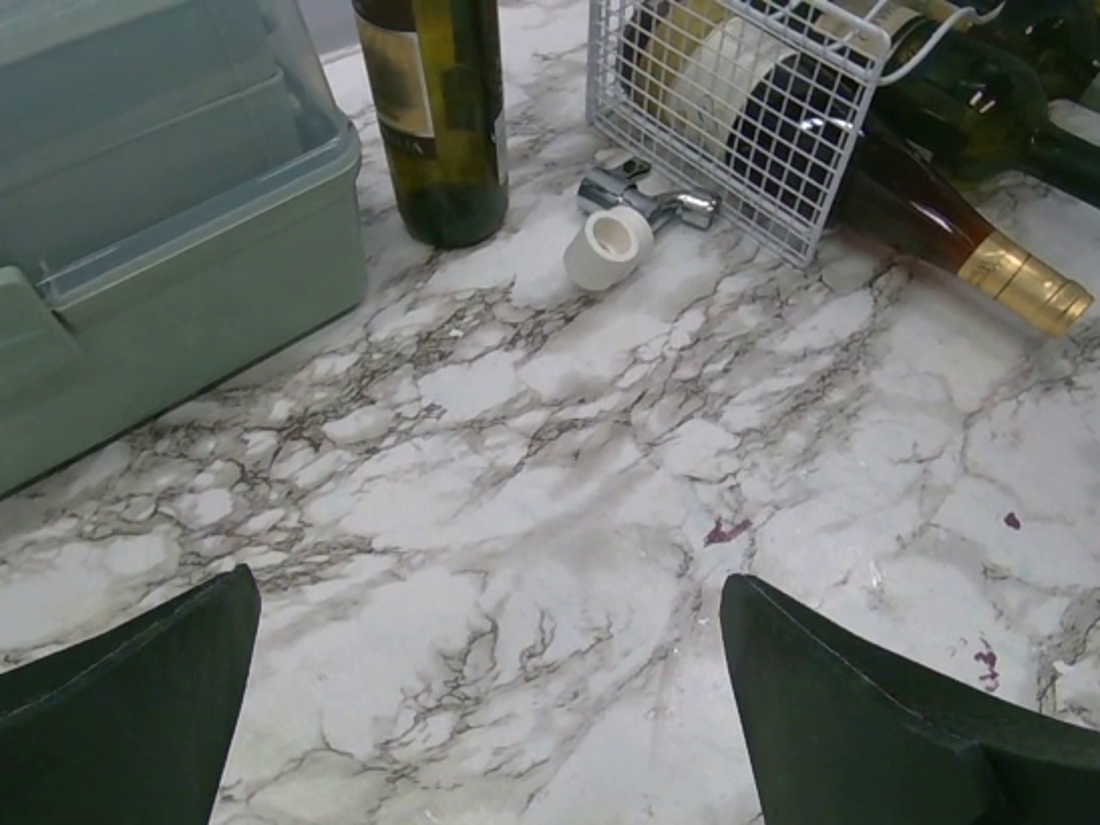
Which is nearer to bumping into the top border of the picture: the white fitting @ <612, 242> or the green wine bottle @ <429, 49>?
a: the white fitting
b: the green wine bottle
b: the green wine bottle
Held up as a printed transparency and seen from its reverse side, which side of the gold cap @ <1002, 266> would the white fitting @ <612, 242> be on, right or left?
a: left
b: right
b: right
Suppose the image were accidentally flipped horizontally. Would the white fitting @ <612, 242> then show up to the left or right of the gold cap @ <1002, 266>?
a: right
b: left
a: right
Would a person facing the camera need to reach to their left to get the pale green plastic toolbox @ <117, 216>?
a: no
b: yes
a: no
